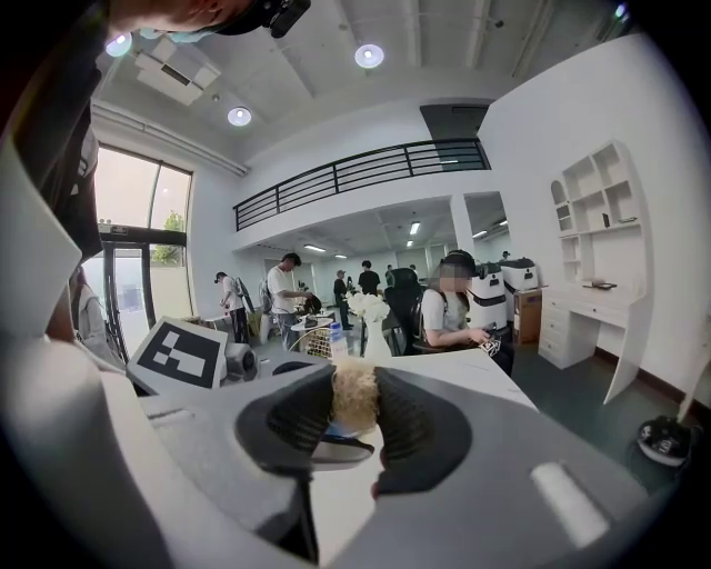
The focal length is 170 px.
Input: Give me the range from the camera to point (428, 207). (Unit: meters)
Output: 3.48
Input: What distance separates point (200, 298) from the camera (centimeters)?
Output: 294
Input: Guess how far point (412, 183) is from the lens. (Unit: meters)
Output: 2.67
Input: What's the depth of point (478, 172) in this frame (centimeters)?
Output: 234
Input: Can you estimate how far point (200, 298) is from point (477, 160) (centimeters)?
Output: 653
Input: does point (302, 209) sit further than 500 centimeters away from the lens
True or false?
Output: False.
